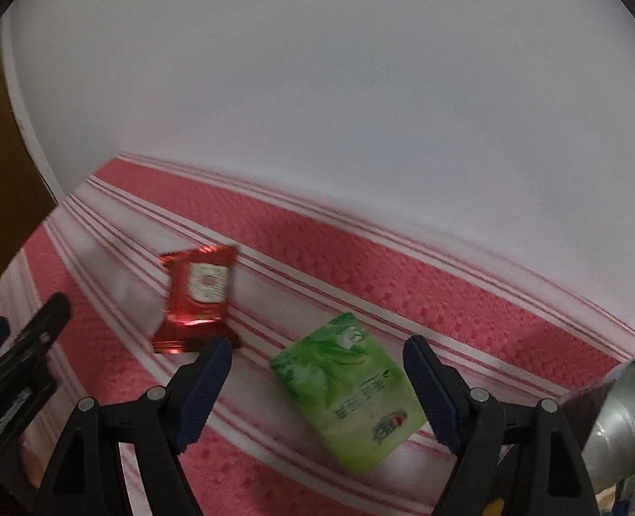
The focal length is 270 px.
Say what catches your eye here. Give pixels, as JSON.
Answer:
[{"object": "striped table", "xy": [445, 289]}, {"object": "red packet", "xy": [196, 300]}, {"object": "green packet", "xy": [349, 403]}, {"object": "metal tin", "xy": [624, 421]}]

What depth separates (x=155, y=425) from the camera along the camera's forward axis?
52mm

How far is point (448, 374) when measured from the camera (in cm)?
8.2

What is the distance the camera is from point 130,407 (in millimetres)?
58

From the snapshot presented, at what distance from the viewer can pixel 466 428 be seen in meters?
0.058

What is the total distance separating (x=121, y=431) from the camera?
0.160ft

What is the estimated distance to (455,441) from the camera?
0.184ft

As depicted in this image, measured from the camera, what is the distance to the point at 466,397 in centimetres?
7.0

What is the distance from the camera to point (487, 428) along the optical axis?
5.4 cm
